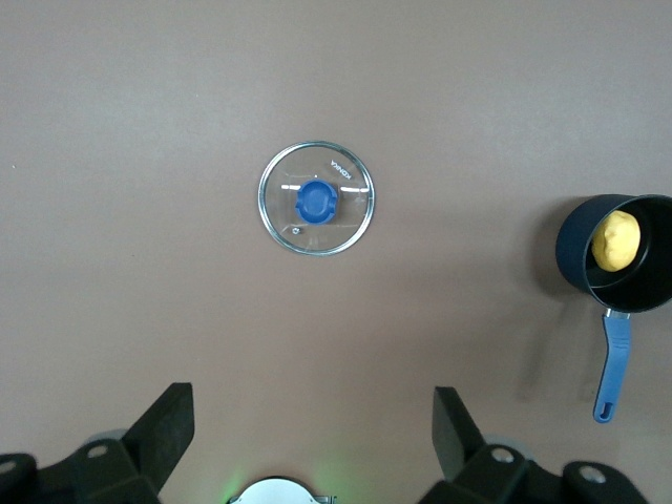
The spot at (507, 480) appears at a camera distance of 3.7 inches.
In camera coordinates, the spot at (641, 104) has a depth of 23.7 inches.
The direct distance between the spot at (507, 480) and the spot at (316, 371) works out to 23.6 inches.
Looking through the camera, the spot at (613, 364) is about 23.6 inches away.
